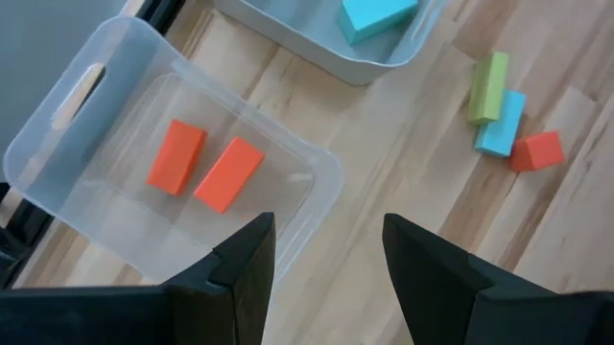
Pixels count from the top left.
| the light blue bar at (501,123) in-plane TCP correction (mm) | 172 right, 2 up |
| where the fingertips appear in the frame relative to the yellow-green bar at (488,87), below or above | below |
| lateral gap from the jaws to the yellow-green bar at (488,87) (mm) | 152 right |
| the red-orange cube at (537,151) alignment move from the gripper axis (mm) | 197 right, 20 down |
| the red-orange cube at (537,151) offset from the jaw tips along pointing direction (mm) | 175 |
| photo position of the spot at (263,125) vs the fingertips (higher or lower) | higher |
